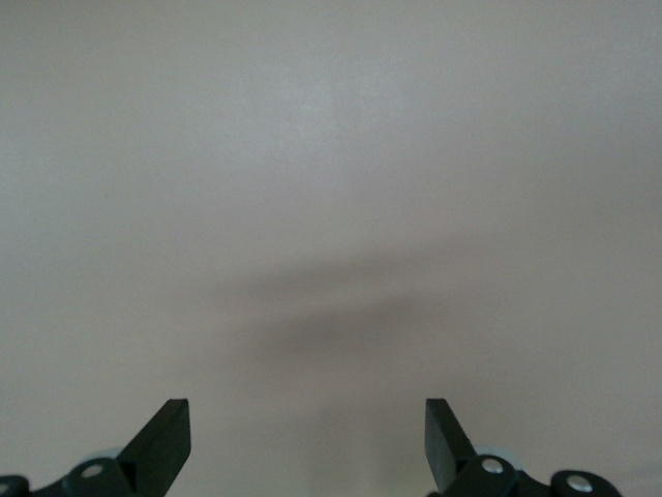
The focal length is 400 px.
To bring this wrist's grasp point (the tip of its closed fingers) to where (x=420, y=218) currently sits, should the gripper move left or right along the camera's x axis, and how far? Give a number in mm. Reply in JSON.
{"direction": "right", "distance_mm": 127}

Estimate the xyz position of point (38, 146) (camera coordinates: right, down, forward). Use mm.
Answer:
(-384, -139, 517)

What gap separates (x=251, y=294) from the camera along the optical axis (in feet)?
1.834

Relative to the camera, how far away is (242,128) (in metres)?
0.516

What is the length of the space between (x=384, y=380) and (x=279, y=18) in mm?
506

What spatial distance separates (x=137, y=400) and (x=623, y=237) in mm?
732

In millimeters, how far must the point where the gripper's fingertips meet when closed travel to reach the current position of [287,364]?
432

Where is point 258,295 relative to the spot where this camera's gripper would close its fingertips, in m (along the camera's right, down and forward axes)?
(-0.096, -0.003, 0.395)

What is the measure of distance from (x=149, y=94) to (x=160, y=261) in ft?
0.712

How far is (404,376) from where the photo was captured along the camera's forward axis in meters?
0.586

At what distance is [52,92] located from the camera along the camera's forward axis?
505 millimetres

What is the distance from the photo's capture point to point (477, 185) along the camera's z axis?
1.754 feet

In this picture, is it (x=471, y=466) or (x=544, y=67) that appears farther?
(x=544, y=67)

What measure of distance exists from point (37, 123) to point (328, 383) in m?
0.522

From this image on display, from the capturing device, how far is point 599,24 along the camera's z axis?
498 millimetres

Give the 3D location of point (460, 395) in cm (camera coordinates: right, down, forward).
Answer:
(18.8, 21.1, 59.3)

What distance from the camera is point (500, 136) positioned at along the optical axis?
523 mm

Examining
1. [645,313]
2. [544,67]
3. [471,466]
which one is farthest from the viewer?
[645,313]

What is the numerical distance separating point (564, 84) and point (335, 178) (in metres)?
0.318

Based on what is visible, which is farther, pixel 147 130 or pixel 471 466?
pixel 147 130

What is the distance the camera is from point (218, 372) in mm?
581

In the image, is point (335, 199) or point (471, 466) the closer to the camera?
point (471, 466)

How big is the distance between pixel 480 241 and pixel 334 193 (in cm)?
21.1

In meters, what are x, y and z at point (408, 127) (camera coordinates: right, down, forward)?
(0.096, -0.162, 0.519)

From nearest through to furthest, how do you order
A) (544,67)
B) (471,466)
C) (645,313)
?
(471,466), (544,67), (645,313)

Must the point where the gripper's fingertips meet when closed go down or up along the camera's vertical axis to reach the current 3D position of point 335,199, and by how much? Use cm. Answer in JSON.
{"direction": "up", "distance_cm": 13.4}

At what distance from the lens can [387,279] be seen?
55.7 centimetres
